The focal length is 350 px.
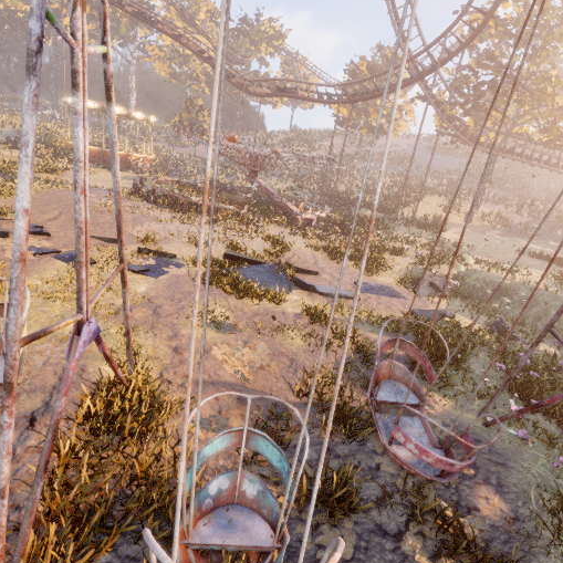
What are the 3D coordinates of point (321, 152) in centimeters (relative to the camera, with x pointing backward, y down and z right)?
(-6625, -2392, 756)

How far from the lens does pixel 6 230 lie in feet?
35.7

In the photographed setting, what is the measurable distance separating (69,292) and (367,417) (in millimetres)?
6606

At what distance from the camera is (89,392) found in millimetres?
5225

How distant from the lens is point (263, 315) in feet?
29.8

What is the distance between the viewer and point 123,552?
11.0ft

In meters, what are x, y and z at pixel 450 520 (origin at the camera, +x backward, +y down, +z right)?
(-4.31, 3.05, 2.17)

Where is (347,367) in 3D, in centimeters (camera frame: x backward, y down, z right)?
(-690, 171, 133)

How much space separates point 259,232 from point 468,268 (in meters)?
9.18

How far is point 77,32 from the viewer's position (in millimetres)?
2789

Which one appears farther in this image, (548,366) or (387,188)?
(387,188)

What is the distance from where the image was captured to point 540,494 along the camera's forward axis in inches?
176

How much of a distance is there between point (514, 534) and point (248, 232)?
13811 mm

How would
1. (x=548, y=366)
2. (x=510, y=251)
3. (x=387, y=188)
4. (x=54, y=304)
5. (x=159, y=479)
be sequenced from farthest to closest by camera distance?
(x=387, y=188) > (x=510, y=251) > (x=548, y=366) > (x=54, y=304) > (x=159, y=479)

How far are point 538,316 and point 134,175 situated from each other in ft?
98.8

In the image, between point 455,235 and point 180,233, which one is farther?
point 455,235

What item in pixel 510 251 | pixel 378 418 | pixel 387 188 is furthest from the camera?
pixel 387 188

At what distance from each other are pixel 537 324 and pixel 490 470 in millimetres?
8429

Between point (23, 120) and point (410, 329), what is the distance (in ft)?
29.6

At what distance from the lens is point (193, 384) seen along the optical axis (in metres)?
6.03

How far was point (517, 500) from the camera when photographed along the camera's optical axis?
457 centimetres

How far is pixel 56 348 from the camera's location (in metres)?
6.30

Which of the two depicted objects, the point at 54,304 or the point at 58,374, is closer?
the point at 58,374
